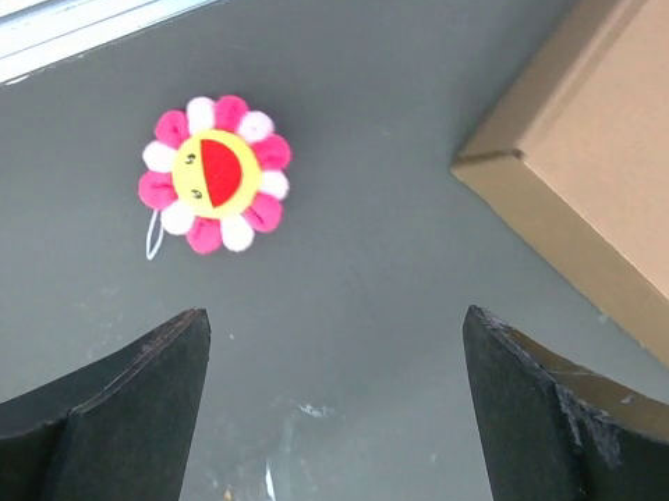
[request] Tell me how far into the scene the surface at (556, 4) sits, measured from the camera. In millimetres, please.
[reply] Looks like 290 mm.
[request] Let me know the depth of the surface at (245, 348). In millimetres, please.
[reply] About 274 mm from the camera.
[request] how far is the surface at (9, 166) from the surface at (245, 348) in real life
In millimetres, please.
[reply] Around 139 mm, point to point.
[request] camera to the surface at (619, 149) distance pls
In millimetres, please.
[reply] 235 mm from the camera.
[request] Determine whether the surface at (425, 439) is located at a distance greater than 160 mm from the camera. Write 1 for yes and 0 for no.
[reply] 1
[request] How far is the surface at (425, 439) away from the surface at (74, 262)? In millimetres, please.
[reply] I'd say 203 mm.
